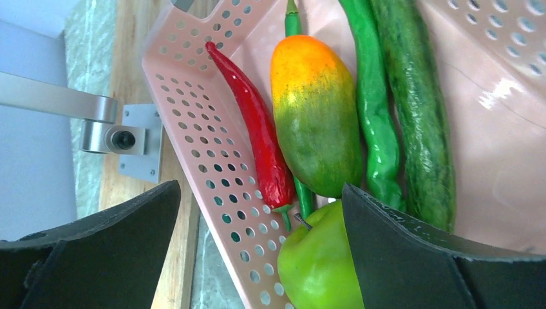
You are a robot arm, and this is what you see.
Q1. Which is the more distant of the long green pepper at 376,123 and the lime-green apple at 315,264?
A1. long green pepper

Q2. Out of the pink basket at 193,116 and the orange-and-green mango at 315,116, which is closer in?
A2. orange-and-green mango

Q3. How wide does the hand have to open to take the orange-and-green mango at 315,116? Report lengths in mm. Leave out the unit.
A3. 57

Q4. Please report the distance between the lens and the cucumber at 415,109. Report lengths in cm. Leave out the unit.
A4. 17.0

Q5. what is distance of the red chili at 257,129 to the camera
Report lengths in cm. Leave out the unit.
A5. 24.8

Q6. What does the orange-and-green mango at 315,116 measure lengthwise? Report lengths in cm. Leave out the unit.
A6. 11.3

